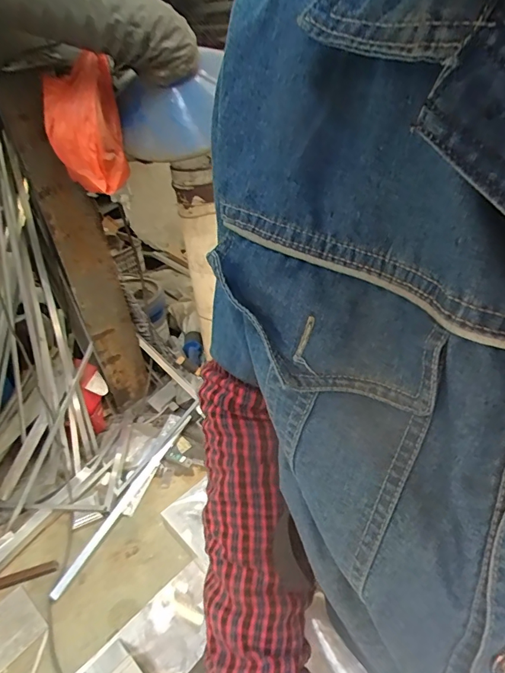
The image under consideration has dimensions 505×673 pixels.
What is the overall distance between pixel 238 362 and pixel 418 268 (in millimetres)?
202

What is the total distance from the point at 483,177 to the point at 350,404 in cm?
11.8

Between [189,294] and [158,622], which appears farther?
[189,294]

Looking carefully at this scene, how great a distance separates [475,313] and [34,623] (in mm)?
1528

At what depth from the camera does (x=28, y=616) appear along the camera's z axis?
1.262 metres

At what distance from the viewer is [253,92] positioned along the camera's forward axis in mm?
229

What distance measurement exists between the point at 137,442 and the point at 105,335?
424 mm

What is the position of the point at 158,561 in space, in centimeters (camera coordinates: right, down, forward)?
(-28.8, 69.2, 134.9)

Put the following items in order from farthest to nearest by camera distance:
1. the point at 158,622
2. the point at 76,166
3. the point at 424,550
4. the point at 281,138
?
the point at 76,166, the point at 158,622, the point at 281,138, the point at 424,550

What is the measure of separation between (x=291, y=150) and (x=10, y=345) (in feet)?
5.512

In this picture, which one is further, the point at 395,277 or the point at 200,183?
the point at 200,183

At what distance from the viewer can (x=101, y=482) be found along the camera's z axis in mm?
1565

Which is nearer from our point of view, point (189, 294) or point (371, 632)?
point (371, 632)

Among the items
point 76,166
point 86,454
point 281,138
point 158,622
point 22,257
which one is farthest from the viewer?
point 86,454

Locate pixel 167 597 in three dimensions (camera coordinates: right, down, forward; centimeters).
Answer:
(-11.5, 35.2, 59.3)

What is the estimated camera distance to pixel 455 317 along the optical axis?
166 mm

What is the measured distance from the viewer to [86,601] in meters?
1.282

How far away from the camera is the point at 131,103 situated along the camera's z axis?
1.239 m

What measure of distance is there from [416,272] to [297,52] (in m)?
0.117

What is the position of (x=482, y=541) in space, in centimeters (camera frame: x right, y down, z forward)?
(9.6, 8.5, 18.3)

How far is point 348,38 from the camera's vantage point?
0.174m

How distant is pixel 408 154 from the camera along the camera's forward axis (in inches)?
7.37

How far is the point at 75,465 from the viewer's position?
5.392 feet
